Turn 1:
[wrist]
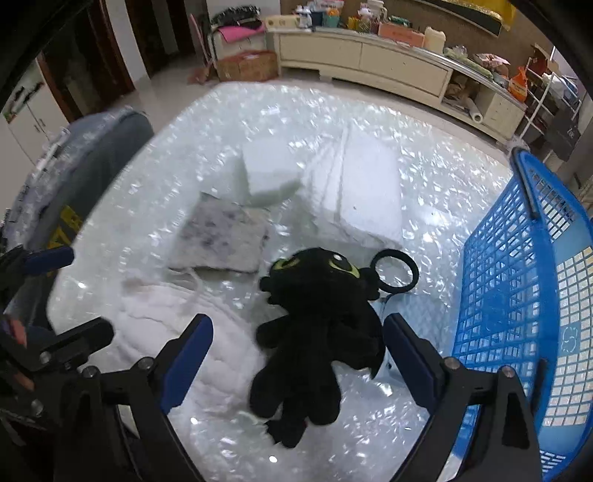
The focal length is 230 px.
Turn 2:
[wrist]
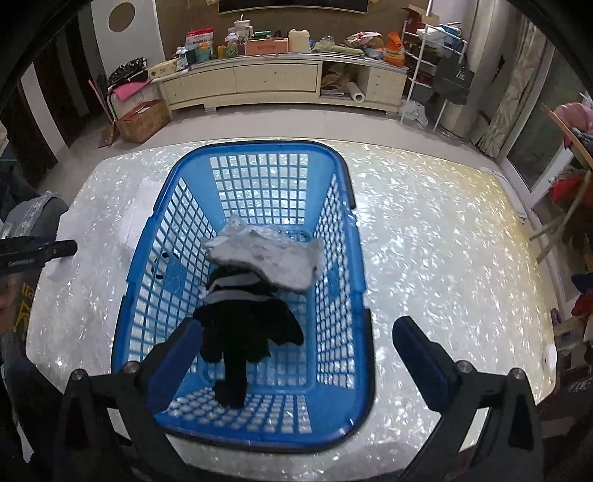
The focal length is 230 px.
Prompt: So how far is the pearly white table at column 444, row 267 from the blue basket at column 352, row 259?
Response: 24.2 cm

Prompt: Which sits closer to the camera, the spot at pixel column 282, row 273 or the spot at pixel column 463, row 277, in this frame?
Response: the spot at pixel column 282, row 273

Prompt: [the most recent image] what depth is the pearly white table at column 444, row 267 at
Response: 30.4 cm

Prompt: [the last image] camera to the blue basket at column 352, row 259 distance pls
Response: 15.8 cm

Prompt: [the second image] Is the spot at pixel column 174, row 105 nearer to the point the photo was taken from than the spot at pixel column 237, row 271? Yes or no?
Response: no

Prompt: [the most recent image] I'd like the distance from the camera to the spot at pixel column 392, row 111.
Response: 135.0 cm

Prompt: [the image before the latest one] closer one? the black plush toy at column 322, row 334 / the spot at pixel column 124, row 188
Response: the black plush toy at column 322, row 334

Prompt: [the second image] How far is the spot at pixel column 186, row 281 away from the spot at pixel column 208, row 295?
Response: 3.9 cm

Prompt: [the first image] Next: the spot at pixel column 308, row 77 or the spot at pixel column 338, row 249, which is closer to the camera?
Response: the spot at pixel column 338, row 249

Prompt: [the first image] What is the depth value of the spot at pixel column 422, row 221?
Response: 21.9 cm

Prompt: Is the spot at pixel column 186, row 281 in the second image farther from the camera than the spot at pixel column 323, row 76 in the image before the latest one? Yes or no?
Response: no

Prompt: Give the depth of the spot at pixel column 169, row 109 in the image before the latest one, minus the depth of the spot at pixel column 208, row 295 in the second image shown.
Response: 98.8 cm

